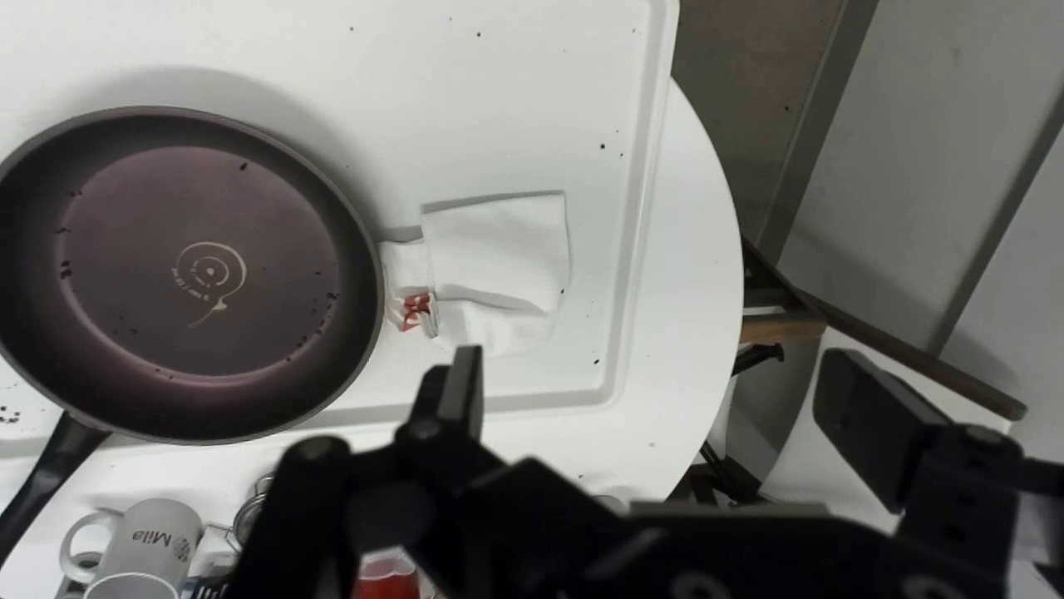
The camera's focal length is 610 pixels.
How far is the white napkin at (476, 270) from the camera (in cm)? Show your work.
Physical size ≈ 15.2 cm
Opposite edges: (469, 206), (487, 354)
Apparent size = √((487 - 469)² + (354 - 206)²) = 149 px
Depth = focal length · physical size / apparent size = 610 · 15.2 / 149 = 62.2 cm
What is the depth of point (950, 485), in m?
0.095
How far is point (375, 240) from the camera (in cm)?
57.6
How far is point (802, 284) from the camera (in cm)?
134.5
